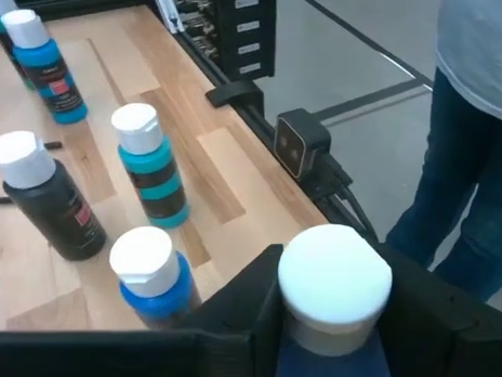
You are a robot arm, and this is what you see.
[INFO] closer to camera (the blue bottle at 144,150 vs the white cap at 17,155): the white cap
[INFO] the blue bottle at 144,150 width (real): 3.2cm
